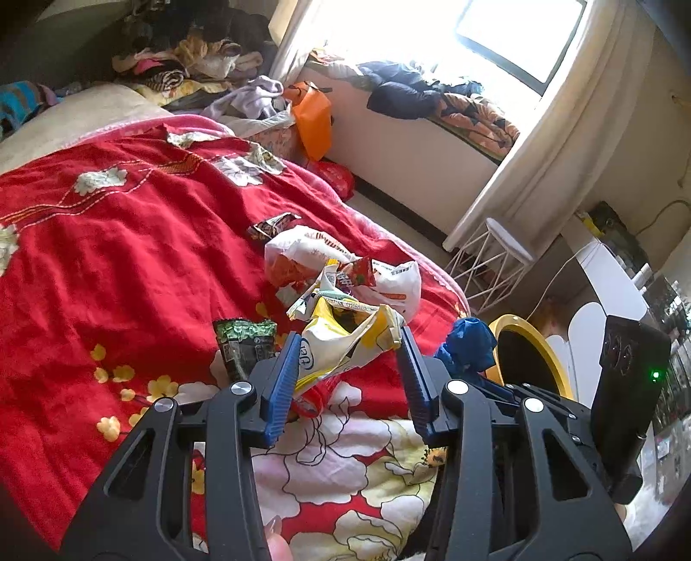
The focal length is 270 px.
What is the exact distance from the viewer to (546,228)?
113.5 cm

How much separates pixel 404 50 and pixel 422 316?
2003 millimetres

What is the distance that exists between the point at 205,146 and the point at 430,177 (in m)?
1.300

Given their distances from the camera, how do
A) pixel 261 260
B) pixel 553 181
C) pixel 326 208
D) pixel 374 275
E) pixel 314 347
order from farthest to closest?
pixel 553 181 > pixel 326 208 > pixel 261 260 > pixel 374 275 > pixel 314 347

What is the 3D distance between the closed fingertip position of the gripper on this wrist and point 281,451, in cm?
11.4

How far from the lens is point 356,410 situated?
216 millimetres

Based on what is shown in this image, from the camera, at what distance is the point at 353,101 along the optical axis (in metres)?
1.379

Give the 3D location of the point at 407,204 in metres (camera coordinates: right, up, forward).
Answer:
(0.387, 0.439, 1.586)

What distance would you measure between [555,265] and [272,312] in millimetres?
1590

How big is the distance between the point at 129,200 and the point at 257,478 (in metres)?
0.346

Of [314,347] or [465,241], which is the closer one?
[314,347]

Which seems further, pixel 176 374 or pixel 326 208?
pixel 326 208

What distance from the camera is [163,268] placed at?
218 millimetres

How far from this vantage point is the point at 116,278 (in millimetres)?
184

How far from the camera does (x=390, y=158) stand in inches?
58.26

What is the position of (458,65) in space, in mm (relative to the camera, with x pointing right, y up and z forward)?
(885, 1646, 1462)

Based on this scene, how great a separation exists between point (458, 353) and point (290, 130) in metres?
1.393

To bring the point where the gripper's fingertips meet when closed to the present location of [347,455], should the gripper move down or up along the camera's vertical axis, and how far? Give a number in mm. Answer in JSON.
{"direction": "down", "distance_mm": 111}

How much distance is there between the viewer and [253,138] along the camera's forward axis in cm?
116.0

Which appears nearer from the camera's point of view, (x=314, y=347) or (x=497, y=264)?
(x=314, y=347)

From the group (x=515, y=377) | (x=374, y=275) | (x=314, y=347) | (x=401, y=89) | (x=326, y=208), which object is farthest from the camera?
(x=401, y=89)

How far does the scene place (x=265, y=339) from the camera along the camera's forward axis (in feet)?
0.629

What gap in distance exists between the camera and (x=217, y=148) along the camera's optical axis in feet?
1.452

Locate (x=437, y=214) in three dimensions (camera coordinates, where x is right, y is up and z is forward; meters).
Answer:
(0.557, 0.365, 1.519)

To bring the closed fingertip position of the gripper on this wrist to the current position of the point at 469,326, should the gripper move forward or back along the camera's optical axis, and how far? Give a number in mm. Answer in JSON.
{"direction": "forward", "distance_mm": 37}

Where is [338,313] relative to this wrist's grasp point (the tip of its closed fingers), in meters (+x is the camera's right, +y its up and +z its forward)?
(-0.003, 0.014, 0.012)

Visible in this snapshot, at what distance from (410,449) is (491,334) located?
12.8 centimetres
